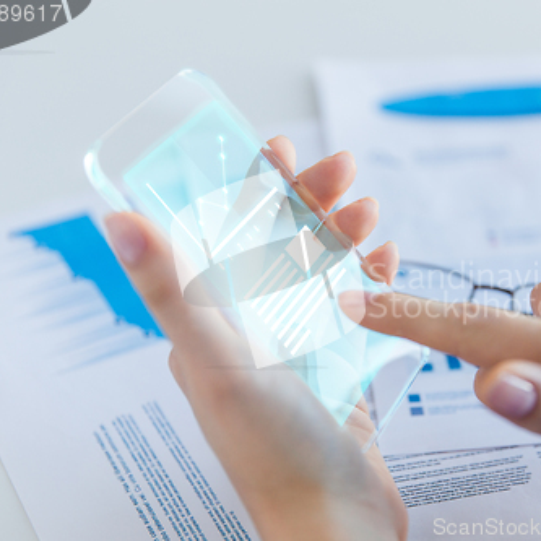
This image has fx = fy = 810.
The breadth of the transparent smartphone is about 2.4 inches.
